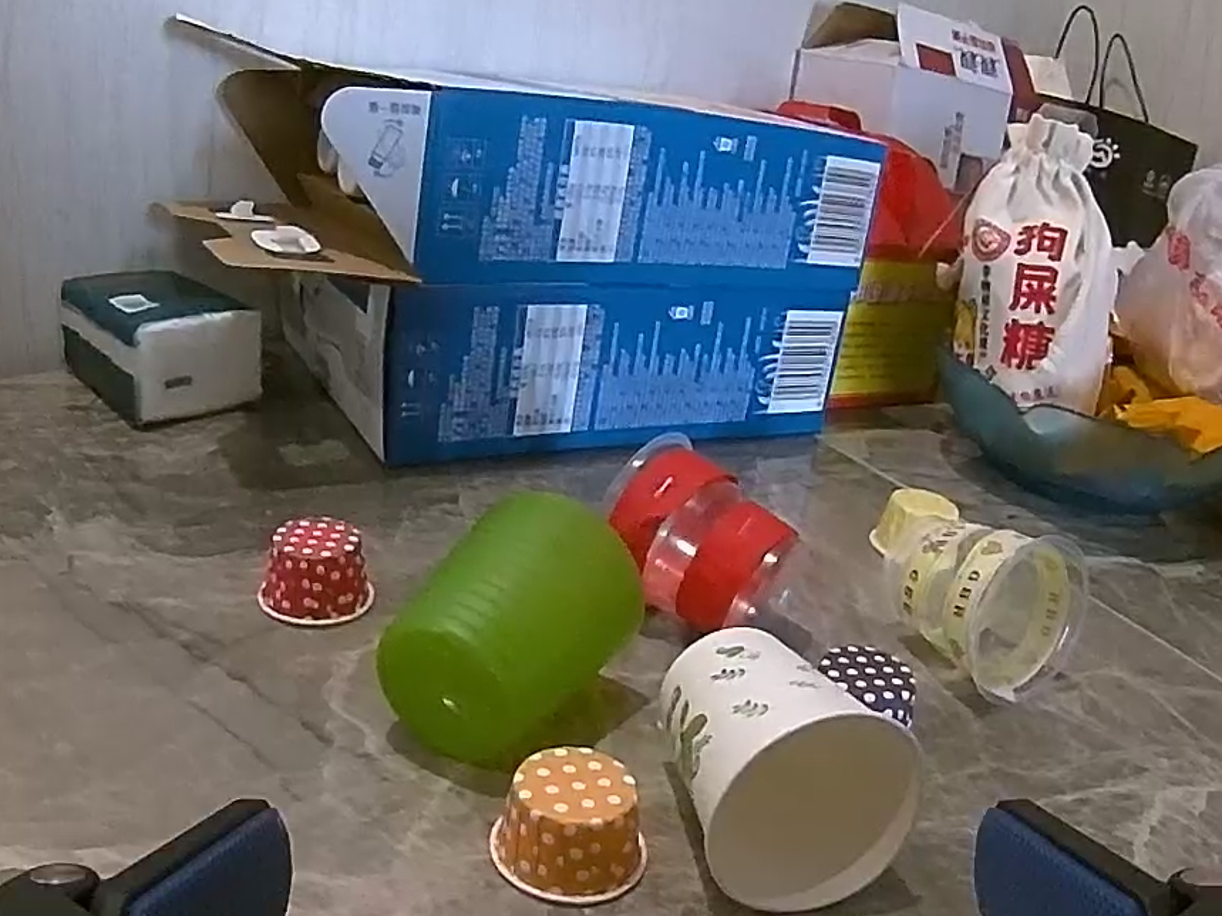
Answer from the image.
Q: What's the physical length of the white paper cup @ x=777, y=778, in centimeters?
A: 9.4 centimeters
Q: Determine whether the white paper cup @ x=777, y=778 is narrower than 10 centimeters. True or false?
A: True
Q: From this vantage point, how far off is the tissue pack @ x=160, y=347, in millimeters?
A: 566 millimeters
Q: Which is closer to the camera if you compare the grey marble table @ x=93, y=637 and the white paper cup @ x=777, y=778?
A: The white paper cup
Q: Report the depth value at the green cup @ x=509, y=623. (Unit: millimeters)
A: 348 millimeters
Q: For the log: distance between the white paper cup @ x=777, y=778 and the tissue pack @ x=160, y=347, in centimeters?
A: 45.5 centimeters
